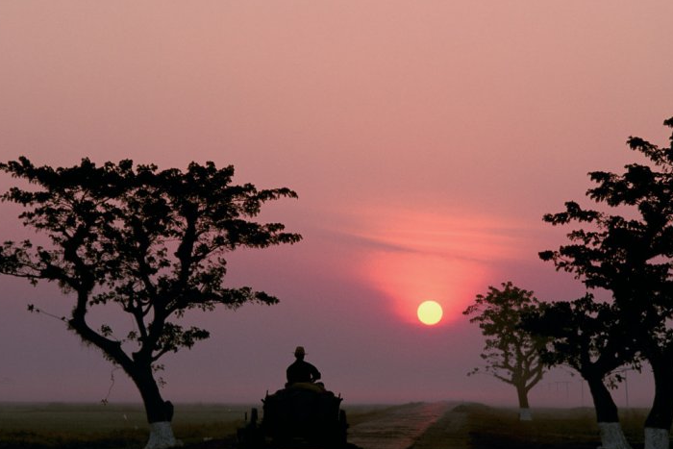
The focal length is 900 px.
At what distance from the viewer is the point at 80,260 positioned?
39.4 m

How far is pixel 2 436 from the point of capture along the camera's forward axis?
52114 millimetres

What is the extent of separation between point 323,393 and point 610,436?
23.0 metres

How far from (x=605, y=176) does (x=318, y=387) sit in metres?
19.4

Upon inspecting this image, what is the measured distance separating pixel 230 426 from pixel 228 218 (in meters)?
29.6

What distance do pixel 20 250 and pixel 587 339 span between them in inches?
984

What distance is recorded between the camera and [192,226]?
41257 mm

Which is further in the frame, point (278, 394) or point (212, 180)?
point (212, 180)

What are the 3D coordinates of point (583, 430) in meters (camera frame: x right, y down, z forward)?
(18.48, 15.42, 66.59)

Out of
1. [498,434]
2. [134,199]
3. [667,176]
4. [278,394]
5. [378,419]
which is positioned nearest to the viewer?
[278,394]

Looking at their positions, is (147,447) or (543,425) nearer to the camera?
(147,447)

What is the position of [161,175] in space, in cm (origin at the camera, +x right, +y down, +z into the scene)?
(-786, -219, 4042)

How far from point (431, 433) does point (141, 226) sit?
19996mm

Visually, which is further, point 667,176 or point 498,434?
point 498,434

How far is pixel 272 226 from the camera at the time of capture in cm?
4305

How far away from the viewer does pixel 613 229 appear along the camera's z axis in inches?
1412

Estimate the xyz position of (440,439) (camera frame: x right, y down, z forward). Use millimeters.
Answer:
(4969, 10263, 42474)

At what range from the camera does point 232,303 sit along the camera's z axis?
42218 millimetres

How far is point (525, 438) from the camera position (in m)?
50.0

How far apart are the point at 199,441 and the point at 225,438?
173 cm

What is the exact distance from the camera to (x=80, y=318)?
39.8m

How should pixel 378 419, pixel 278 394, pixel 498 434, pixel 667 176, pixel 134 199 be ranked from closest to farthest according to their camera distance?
pixel 278 394 → pixel 667 176 → pixel 134 199 → pixel 498 434 → pixel 378 419

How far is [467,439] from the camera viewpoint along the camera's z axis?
143 ft
